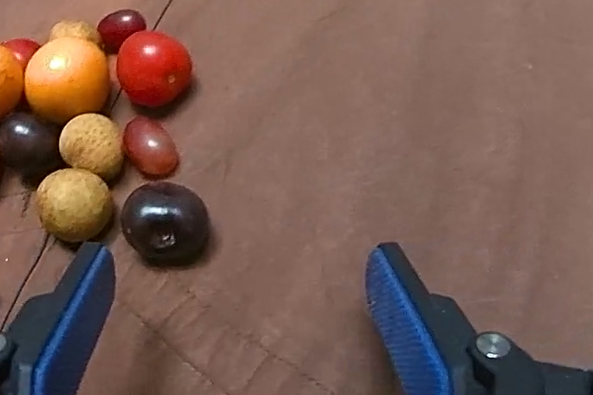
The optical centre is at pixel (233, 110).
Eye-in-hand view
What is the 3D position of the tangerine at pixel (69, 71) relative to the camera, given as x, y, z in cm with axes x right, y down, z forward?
(-6.8, -2.4, 18.4)
